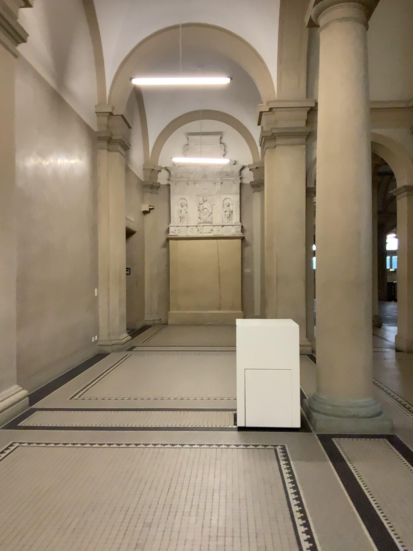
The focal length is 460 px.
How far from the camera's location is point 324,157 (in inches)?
177

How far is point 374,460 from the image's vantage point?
11.8 feet

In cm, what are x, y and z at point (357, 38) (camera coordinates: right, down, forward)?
(144, -226, 440)

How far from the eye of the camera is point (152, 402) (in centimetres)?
496

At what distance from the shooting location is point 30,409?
15.9 feet

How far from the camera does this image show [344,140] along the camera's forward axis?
439 centimetres

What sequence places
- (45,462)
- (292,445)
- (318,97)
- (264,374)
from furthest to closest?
(318,97) → (264,374) → (292,445) → (45,462)

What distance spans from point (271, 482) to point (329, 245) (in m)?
2.25

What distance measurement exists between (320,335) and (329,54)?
280 centimetres

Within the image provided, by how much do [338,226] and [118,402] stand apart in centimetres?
295

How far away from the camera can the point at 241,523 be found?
2.73 metres

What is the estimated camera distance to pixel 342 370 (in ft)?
14.5

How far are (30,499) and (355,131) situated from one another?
4.08m

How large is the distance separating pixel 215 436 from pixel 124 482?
111 centimetres

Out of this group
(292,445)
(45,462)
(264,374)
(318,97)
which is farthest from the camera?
(318,97)

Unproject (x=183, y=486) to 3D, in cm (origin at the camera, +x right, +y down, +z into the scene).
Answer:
(-17, 148, 319)

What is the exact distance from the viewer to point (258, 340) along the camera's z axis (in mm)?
4363

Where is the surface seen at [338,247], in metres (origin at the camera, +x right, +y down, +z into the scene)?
(1.25, -0.25, 4.41)

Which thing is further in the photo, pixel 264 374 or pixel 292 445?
pixel 264 374

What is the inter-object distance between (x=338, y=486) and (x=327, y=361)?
146cm

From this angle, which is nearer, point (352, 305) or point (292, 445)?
point (292, 445)

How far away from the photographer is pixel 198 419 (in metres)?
4.53

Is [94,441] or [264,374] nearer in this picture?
[94,441]
